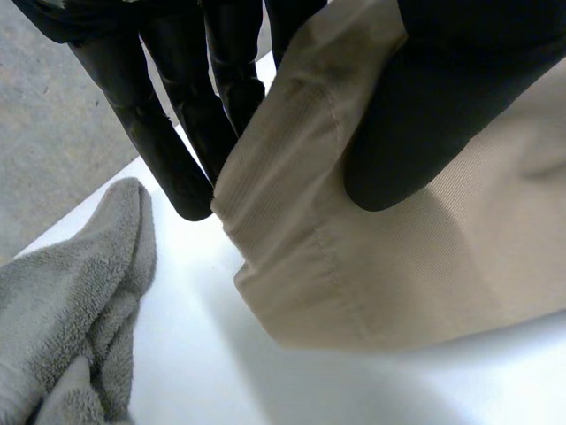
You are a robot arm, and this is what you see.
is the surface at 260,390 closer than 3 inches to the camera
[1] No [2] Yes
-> [1]
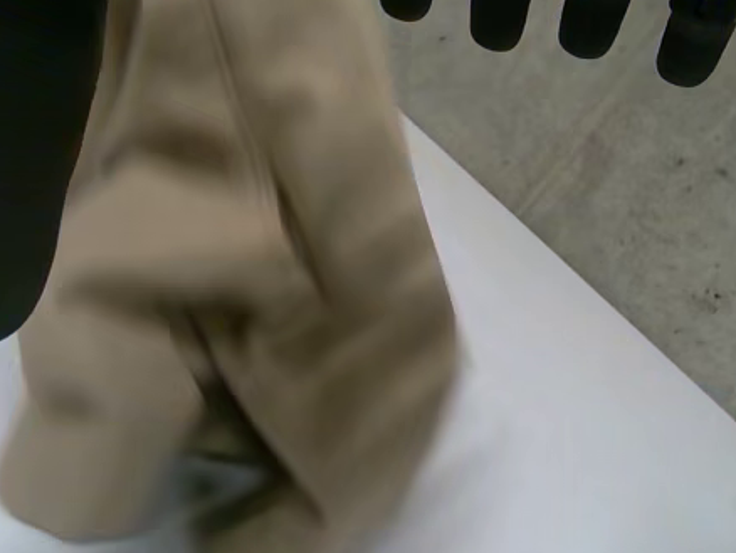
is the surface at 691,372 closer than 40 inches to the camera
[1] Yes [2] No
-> [1]
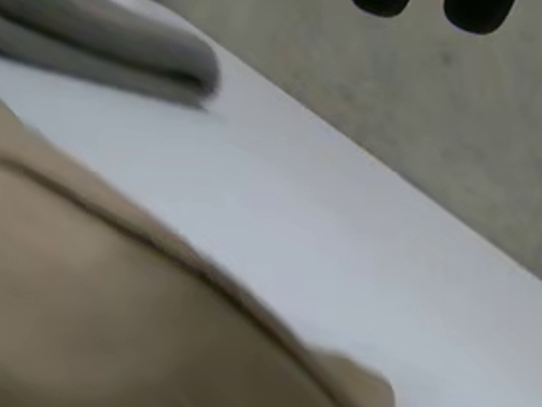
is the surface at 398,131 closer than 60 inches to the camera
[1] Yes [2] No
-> [1]
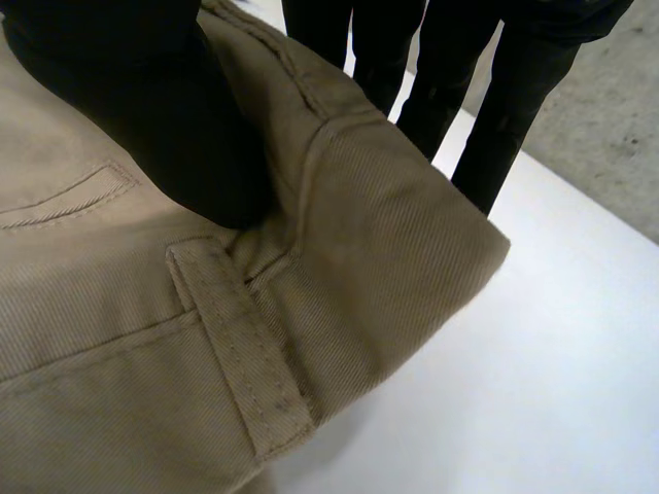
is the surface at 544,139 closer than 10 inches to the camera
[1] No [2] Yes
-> [1]
